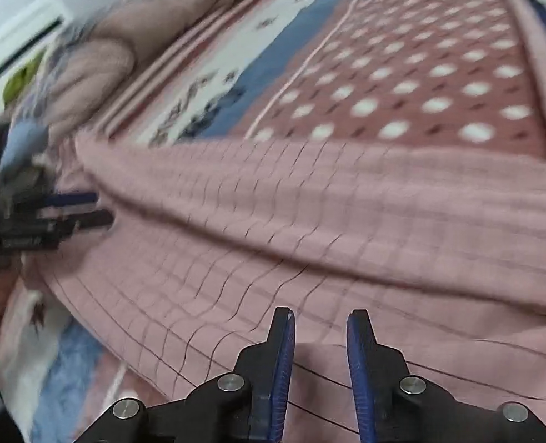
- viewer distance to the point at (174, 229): 24 centimetres.
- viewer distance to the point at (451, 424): 6 centimetres.
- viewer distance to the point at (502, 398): 9 centimetres.
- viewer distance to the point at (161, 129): 45 centimetres.
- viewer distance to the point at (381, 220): 16 centimetres.
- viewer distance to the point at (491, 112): 20 centimetres.
